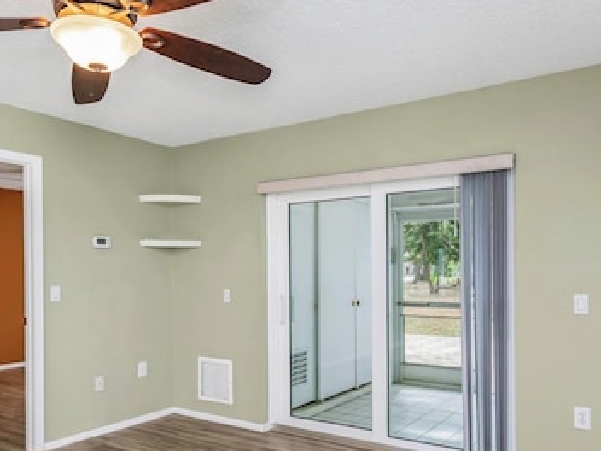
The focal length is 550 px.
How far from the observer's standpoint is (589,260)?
3.17 metres

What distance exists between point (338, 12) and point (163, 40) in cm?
86

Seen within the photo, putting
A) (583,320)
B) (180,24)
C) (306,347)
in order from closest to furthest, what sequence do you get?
(180,24) → (583,320) → (306,347)

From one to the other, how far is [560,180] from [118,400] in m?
3.72

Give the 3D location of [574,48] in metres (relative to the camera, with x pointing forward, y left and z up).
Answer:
(2.97, -1.46, 0.94)

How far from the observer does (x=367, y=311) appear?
4214 mm

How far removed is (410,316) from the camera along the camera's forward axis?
13.1 feet

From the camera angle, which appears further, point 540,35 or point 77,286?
point 77,286

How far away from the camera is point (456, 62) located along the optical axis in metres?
3.15

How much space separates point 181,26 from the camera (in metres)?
2.66

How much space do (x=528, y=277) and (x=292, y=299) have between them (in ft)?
6.40

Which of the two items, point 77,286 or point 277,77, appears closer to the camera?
point 277,77

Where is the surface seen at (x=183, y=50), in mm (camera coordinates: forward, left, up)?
(2222, 461, 689)

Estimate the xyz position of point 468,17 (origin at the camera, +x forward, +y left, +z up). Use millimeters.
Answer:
(2598, -780, 957)

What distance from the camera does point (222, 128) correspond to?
181 inches

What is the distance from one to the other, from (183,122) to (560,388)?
322 cm

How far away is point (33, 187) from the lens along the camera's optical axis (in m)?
4.07

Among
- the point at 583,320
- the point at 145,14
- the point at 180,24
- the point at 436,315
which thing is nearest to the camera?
the point at 145,14

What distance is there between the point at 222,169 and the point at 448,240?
2.07 m

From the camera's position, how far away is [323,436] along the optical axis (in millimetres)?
4238

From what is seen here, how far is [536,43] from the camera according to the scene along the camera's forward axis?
290 cm

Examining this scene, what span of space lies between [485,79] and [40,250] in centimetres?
328
